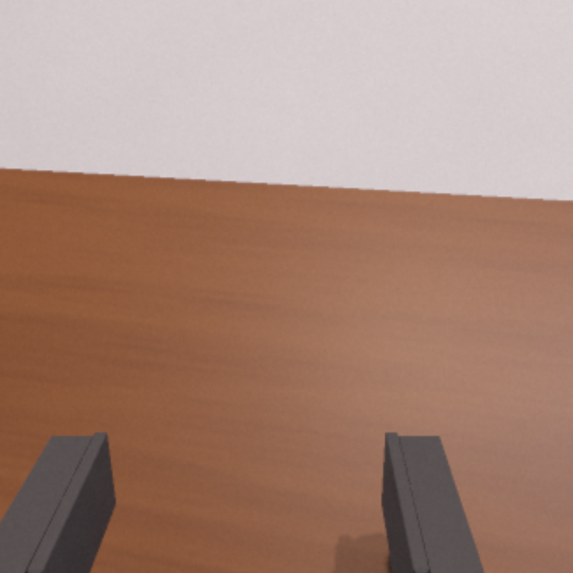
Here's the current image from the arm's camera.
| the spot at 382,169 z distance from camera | 8.0 inches |
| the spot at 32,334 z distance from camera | 7.5 inches |
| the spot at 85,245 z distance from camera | 8.1 inches |
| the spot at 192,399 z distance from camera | 6.8 inches |
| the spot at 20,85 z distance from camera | 10.0 inches |
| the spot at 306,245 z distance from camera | 7.6 inches |
